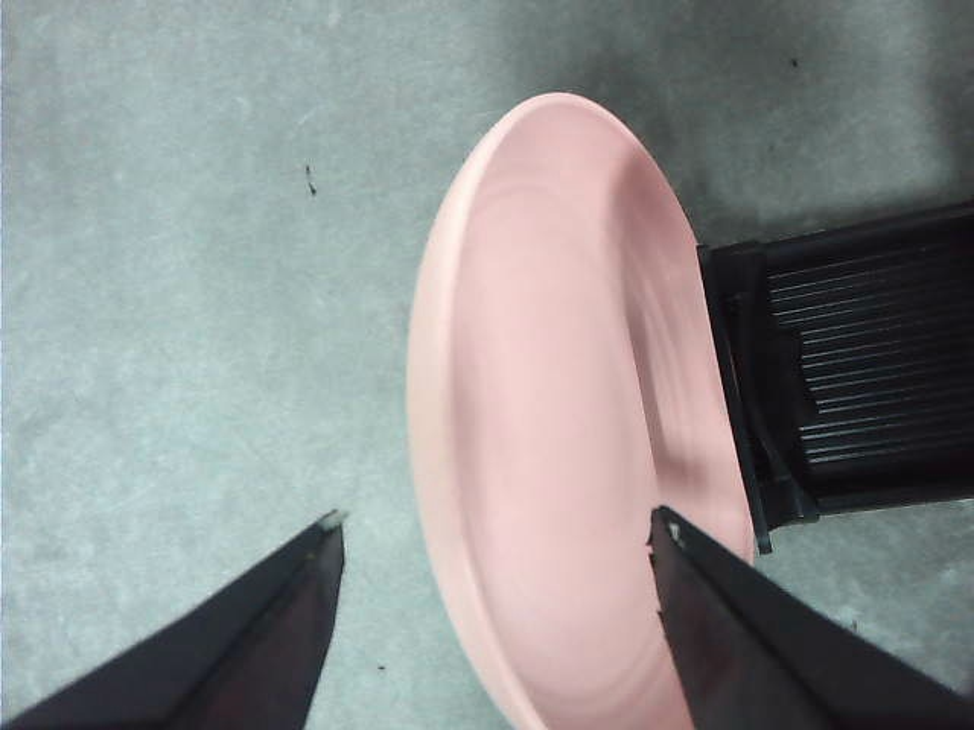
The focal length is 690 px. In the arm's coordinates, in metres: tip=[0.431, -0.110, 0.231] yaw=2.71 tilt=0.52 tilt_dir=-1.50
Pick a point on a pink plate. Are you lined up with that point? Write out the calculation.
Pink plate: at (556, 411)
Going straight down, the gripper lands at: (590, 486)
Gap right in the image ≈ -0.009 m
Gap up in the image ≈ 0.024 m
Image right, in the arm's axes = (cos(yaw), sin(yaw)) = (cos(2.71), sin(2.71)) = (-0.908, 0.418)
Image up, in the arm's axes = (-sin(yaw), cos(yaw)) = (-0.418, -0.908)
Move = gap right · image right + gap up · image up = -0.009 · (-0.908, 0.418) + 0.024 · (-0.418, -0.908) = (-0.002, -0.026) m
Target = tip + move = (0.431, -0.110) + (-0.002, -0.026) = (0.429, -0.136) m
Distance to move = √((-0.002)² + (-0.026)²) = 0.026 m
Lined up (within 0.02 m)? 0.026 ≥ 0.02, so no
